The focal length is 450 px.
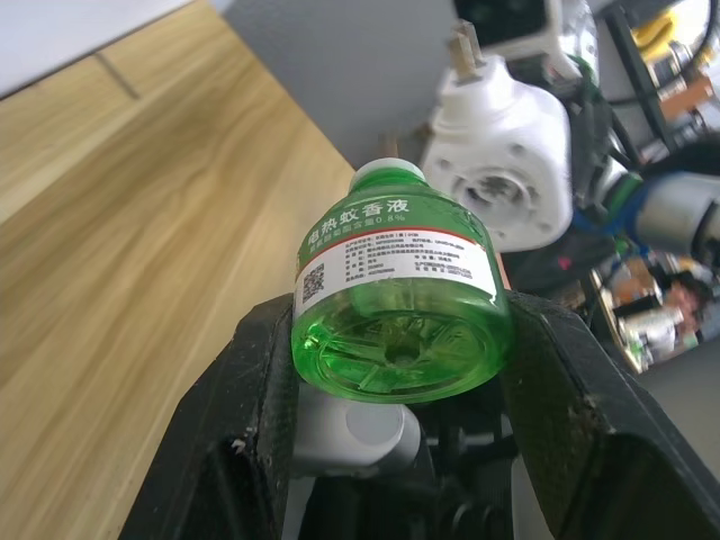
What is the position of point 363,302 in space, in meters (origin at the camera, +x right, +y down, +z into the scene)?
(0.001, 0.006, 0.074)

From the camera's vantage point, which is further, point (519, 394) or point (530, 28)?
point (530, 28)

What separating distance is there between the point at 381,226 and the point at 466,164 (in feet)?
0.27

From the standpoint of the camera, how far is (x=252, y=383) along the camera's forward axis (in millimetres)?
64

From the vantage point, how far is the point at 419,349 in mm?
85

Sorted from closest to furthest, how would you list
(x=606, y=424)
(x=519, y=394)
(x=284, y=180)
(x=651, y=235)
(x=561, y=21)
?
1. (x=606, y=424)
2. (x=519, y=394)
3. (x=561, y=21)
4. (x=651, y=235)
5. (x=284, y=180)

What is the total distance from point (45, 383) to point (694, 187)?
43.8 cm

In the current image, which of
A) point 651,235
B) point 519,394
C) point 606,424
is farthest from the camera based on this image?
point 651,235

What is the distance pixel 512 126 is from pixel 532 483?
0.351 feet

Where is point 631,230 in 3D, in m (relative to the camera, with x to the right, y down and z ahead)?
(0.213, -0.030, 0.342)

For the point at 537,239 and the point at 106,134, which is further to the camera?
the point at 106,134

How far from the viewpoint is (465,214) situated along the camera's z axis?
89 mm

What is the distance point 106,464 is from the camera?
24.5cm

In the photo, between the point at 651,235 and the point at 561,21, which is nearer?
the point at 561,21

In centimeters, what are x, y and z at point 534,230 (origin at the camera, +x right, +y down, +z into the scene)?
(6.5, -1.4, 16.3)

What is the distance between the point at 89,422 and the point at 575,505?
0.873 ft

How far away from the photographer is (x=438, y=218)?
82 millimetres

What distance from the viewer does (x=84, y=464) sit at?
23.7cm

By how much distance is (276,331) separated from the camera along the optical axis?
0.08 meters

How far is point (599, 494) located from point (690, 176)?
0.35 meters

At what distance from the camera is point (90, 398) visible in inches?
9.98

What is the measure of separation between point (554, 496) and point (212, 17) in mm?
590

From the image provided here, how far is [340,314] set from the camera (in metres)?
0.08
